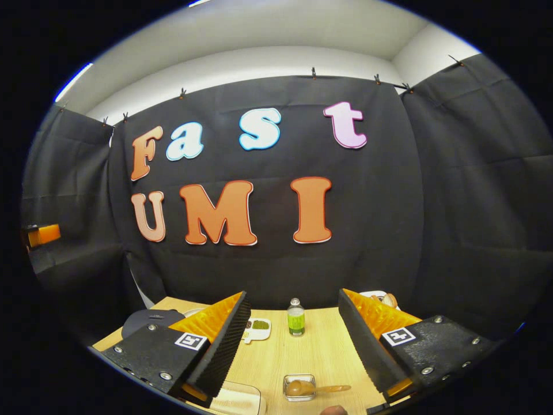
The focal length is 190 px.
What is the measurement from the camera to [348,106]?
0.758 m

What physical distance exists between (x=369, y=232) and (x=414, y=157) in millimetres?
511

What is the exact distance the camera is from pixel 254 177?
0.801m

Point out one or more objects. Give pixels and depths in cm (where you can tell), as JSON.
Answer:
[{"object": "green bottle", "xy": [296, 317], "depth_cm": 53.5}, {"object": "small clear dish", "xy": [299, 387]}]

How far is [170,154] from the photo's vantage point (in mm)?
836

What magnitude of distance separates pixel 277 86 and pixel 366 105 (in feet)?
1.596

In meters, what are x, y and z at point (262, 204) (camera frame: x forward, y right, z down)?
(0.801, -0.059, -0.016)

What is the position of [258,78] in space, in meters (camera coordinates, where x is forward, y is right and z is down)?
(0.788, -0.114, -0.809)

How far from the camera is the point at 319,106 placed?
2.518 ft

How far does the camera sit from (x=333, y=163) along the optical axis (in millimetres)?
776

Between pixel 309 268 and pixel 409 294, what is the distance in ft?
2.113

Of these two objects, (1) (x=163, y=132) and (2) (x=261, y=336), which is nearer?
(2) (x=261, y=336)

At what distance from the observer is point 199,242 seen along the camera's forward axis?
833mm

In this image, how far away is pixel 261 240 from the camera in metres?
0.808

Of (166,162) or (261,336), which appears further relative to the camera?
(166,162)

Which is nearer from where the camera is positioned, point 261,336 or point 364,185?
point 261,336

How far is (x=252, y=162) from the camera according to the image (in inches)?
31.45

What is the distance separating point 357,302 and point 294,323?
0.579 meters
